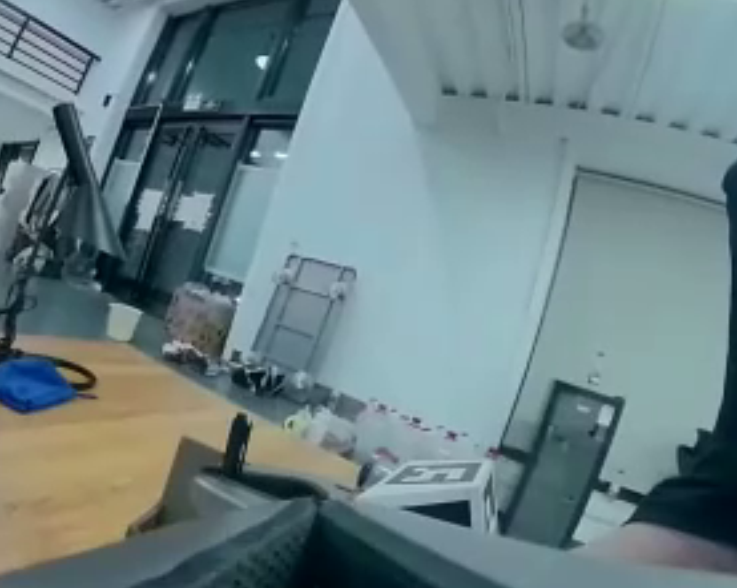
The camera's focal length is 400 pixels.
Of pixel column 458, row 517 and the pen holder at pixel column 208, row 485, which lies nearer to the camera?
Pixel column 458, row 517.
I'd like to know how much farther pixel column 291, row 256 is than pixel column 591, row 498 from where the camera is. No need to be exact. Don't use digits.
Ninety-five centimetres.
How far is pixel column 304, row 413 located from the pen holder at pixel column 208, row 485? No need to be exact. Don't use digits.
Two hundred thirty-four centimetres.
